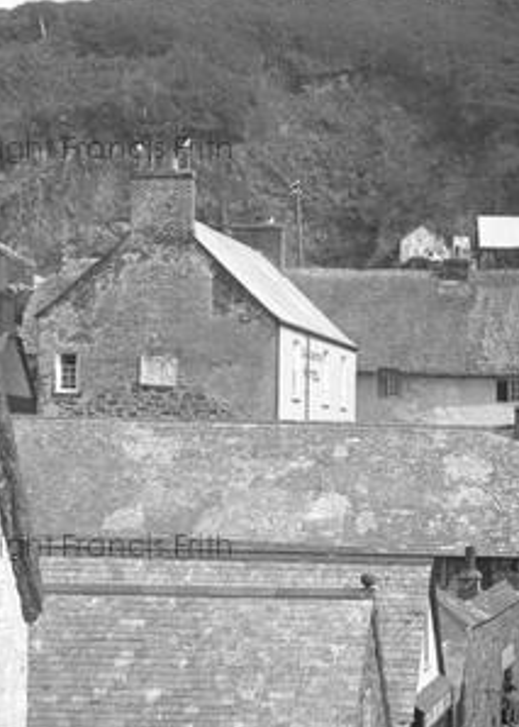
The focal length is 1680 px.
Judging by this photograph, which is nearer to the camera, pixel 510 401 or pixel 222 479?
pixel 222 479

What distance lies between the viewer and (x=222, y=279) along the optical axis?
166 ft

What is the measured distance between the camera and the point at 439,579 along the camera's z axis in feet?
124

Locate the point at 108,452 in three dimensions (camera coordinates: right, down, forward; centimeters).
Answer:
(-359, 213, 4041)

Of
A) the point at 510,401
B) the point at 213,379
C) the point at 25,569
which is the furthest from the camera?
the point at 510,401

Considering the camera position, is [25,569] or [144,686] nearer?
[25,569]

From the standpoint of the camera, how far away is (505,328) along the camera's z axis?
217 feet

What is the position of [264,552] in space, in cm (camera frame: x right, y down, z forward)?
(8, 349, 3108)

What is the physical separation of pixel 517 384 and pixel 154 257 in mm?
19193

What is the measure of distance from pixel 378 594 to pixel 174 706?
5.27m

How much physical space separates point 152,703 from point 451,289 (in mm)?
49336

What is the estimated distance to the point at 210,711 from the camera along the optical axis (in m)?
20.6

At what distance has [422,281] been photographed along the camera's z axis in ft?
228

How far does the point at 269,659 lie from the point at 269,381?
29466 mm

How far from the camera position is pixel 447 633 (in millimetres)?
30871

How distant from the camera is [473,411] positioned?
213 ft

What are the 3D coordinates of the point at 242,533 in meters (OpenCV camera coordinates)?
(-0.39, 3.78, 37.58)

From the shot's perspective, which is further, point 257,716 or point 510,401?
point 510,401

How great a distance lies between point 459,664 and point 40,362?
79.7 feet

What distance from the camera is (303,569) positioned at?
2466 cm

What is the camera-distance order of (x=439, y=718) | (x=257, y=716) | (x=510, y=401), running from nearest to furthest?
(x=257, y=716), (x=439, y=718), (x=510, y=401)

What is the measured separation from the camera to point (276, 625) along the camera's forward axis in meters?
21.5

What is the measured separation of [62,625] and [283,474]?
17.8 metres
